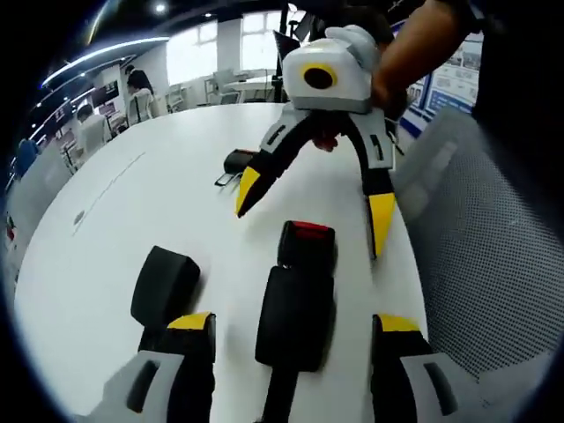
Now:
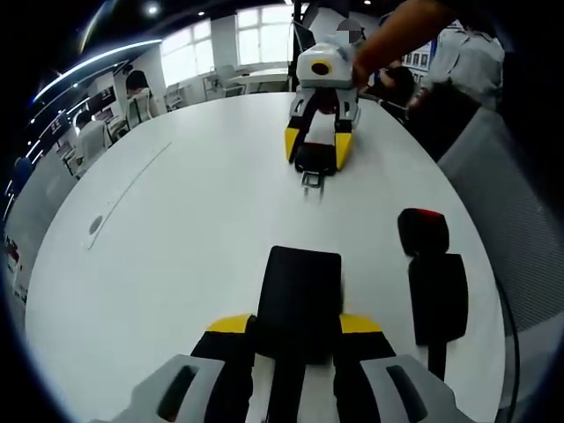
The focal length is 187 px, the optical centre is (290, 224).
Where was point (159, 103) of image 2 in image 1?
[161, 102]
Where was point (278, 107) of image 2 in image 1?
[243, 119]
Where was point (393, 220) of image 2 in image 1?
hidden
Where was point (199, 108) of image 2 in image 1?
[181, 116]
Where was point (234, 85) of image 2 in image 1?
[230, 91]
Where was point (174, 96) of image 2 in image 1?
[176, 96]
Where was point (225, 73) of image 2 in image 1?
[223, 78]
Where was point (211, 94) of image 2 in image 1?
[212, 97]
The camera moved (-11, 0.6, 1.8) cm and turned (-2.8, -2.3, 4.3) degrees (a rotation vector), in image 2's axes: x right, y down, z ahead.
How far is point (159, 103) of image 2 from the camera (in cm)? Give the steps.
In image 1: (161, 102)
Lens distortion: too large to triangulate
Depth by eye: about 237.1 cm
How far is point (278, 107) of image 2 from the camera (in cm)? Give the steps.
In image 1: (243, 119)
Lens distortion: too large to triangulate
Depth by eye: about 45.0 cm
